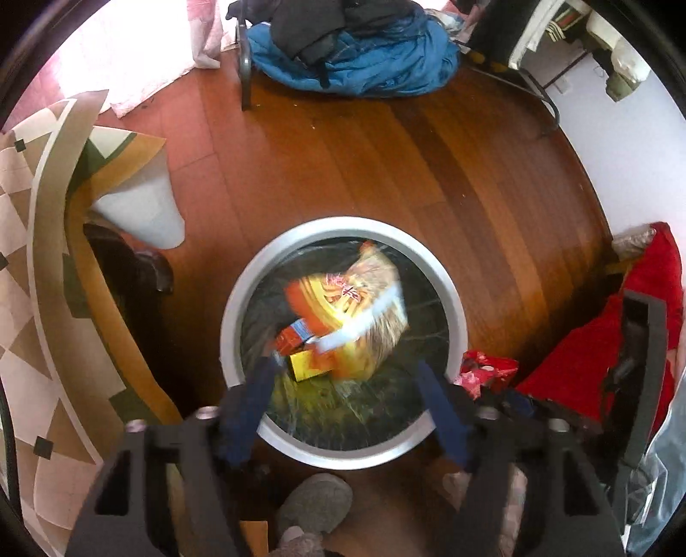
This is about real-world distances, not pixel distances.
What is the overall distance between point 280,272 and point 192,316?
29.7 centimetres

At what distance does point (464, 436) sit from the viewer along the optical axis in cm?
7.4

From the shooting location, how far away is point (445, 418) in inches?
3.49

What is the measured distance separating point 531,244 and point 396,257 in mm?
671

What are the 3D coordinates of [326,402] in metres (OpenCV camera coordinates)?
(-0.026, 0.154, 0.341)

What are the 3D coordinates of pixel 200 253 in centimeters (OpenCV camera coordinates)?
(-28.3, -7.5, 45.6)

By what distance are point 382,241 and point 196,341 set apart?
0.391m

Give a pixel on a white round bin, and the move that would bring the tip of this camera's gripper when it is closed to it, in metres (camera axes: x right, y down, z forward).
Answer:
(455, 300), offset (0.116, -0.025, 0.133)

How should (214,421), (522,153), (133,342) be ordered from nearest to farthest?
(214,421) < (133,342) < (522,153)

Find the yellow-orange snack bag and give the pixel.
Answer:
(356,309)

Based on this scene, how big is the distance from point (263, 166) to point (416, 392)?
51.9 centimetres

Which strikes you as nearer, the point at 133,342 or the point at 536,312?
the point at 133,342

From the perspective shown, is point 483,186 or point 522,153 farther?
point 522,153

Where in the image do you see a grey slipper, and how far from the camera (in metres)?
[313,506], 0.377 metres

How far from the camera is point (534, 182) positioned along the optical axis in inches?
29.05

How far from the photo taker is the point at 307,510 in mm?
369

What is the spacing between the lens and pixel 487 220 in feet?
2.085

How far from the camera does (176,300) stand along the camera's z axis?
1.421 ft

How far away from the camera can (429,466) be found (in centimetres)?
50.8

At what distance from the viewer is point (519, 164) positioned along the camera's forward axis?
28.69 inches
